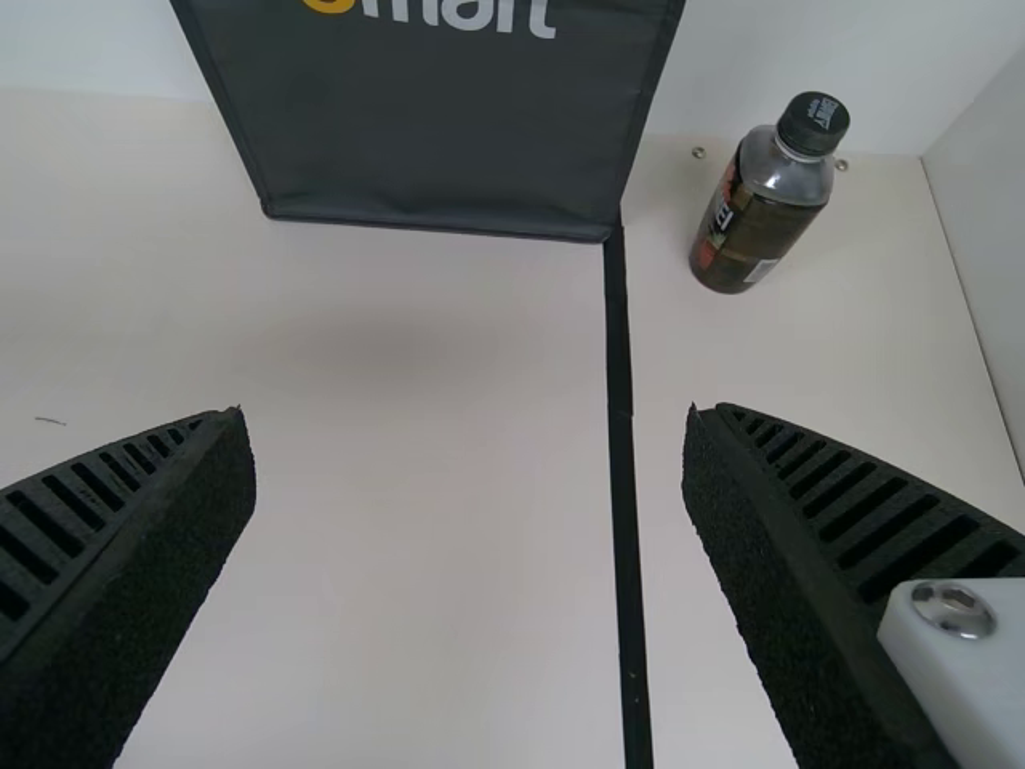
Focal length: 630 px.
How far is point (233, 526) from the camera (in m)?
0.105
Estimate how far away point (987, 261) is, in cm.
52.1
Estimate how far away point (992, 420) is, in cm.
49.2
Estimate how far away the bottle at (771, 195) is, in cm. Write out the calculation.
True span ≈ 16.6 cm
Endpoints: (723, 293), (822, 94)
Span in pixels = √((822 − 723)² + (293 − 94)²) = 222 px
Distance from the camera = focal length × true span / span in pixels = 630 × 16.6 / 222 = 47.1 cm
